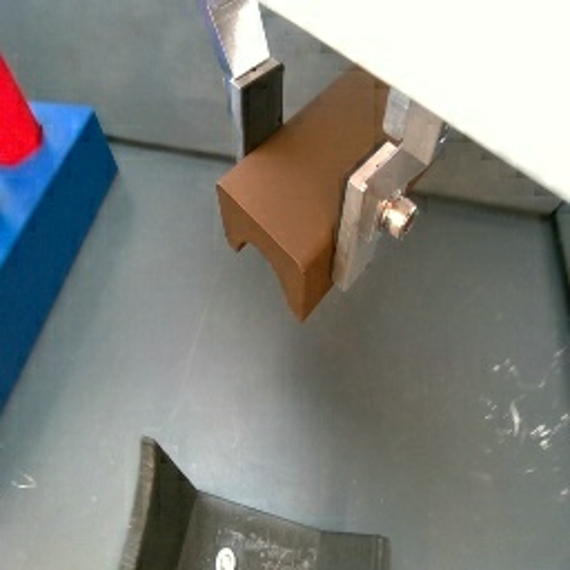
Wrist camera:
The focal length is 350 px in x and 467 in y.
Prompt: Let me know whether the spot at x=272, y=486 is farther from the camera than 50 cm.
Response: no

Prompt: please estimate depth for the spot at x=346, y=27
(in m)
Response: The spot at x=346, y=27 sits about 0.079 m away.

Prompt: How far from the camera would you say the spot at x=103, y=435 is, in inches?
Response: About 8.6 in from the camera.

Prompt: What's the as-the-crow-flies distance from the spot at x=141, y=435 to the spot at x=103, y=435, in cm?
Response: Around 2.5 cm.

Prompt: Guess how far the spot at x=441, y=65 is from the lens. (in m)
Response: I'd estimate 0.067 m.

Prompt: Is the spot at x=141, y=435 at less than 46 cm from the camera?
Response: yes

